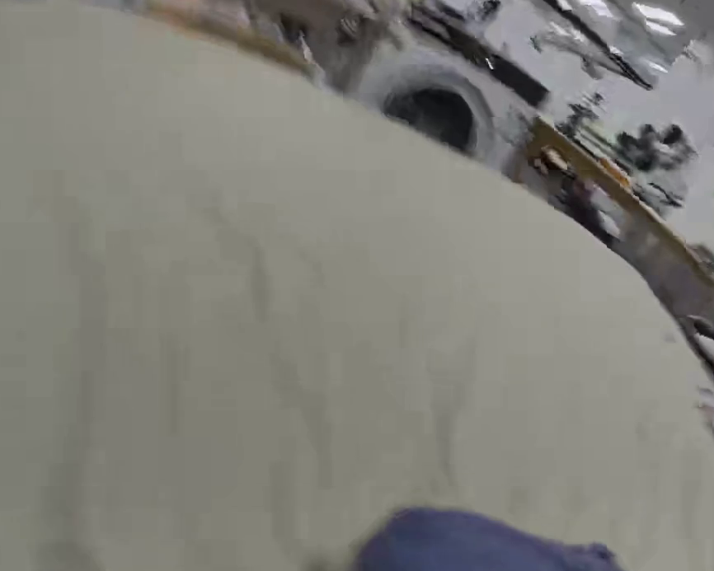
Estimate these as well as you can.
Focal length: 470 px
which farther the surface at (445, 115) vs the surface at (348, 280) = The surface at (445, 115)
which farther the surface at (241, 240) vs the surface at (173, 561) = The surface at (241, 240)
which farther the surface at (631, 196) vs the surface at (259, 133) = The surface at (631, 196)
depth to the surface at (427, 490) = 10.4 inches
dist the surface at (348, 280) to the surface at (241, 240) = 3.7 inches
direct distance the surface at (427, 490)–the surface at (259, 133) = 17.6 inches
